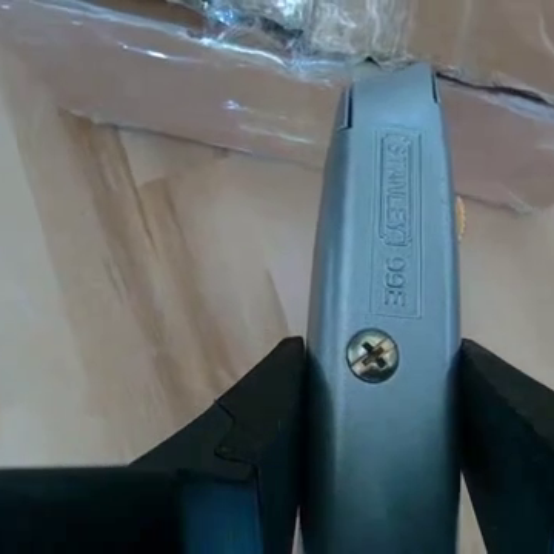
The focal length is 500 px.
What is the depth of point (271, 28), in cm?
14.3
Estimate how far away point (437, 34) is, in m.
0.148
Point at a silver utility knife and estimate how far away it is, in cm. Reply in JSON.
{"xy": [383, 339], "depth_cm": 9.0}
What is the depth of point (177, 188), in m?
0.224
